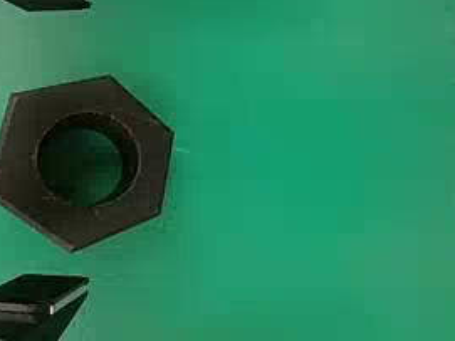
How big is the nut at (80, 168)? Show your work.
Actual size ≈ 9.3 cm
Edge pixels: (58, 244), (108, 77)
Size in pixels = sqrt((108 - 58)^2 + (244 - 77)^2) = 174 px
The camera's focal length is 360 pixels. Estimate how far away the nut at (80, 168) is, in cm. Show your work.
Depth = focal length * actual size / size in pixels = 360 * 9.3 / 174 = 19.2 cm
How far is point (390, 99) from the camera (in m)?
0.411
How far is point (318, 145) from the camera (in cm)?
34.0
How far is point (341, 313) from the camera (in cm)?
33.0
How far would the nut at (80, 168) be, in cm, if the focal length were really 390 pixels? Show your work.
Depth = focal length * actual size / size in pixels = 390 * 9.3 / 174 = 20.8 cm
